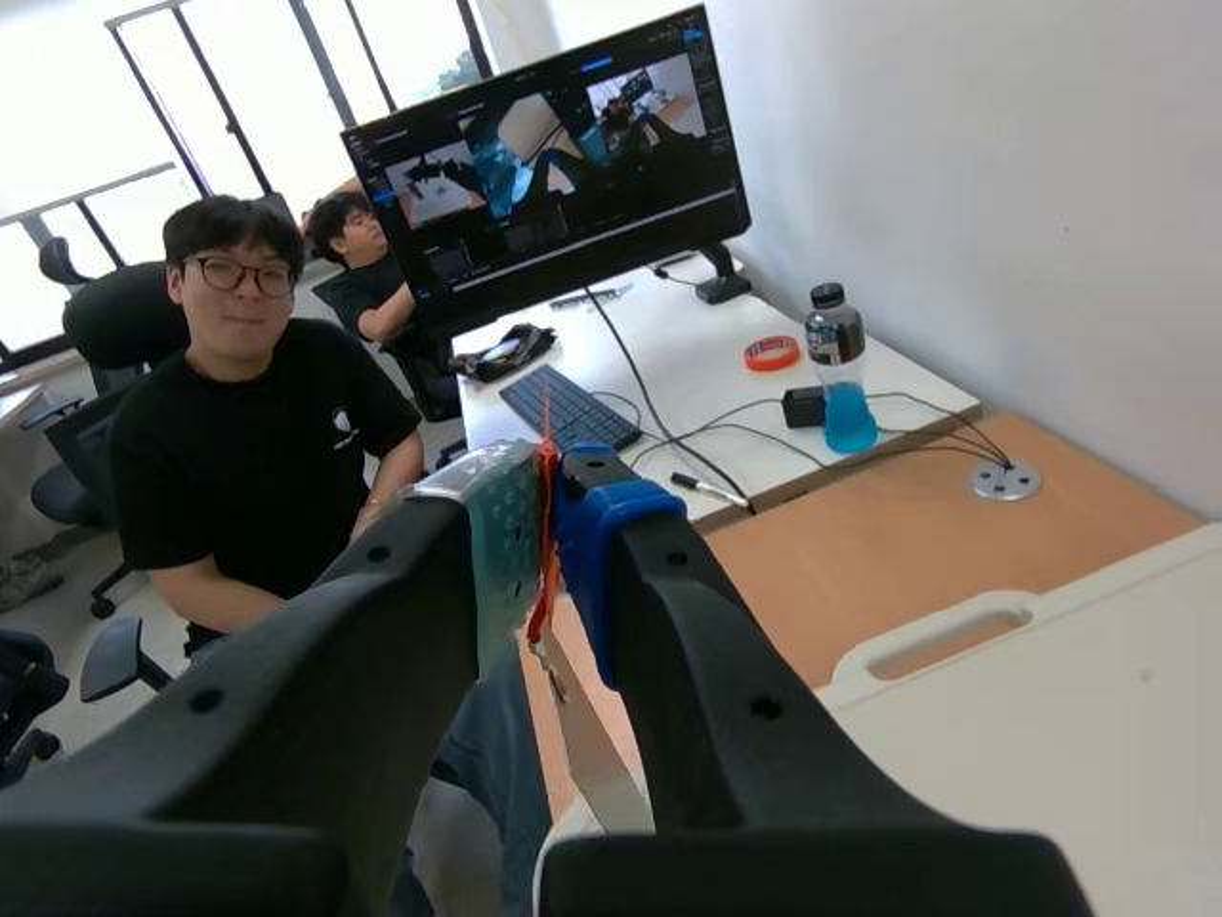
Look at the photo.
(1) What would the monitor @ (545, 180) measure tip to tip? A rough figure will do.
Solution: about 0.6 m
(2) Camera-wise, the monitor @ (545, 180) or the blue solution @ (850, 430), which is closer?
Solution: the blue solution
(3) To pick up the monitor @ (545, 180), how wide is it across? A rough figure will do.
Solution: about 0.4 m
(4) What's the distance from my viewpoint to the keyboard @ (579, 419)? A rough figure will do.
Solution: about 1.3 m
